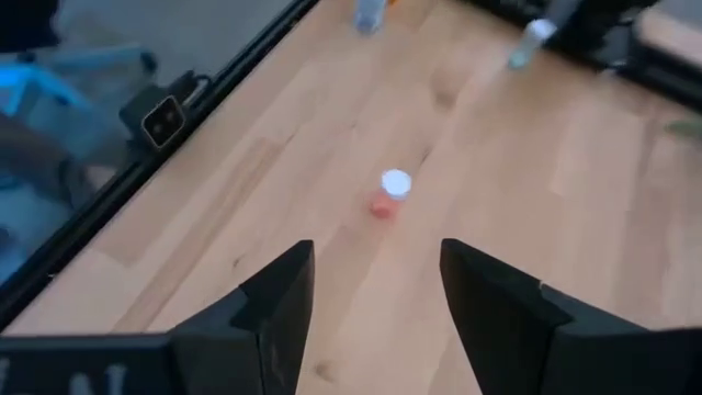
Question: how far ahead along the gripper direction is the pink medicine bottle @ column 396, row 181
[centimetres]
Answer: About 21.1 centimetres.

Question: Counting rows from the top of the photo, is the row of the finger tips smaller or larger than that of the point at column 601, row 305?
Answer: The row number is smaller for the finger tips.

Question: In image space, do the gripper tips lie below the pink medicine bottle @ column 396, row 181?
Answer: Yes.

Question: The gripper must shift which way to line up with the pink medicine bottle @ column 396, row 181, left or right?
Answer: That's right.

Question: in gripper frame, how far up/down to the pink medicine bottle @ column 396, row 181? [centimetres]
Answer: You'd move 4.7 centimetres down.

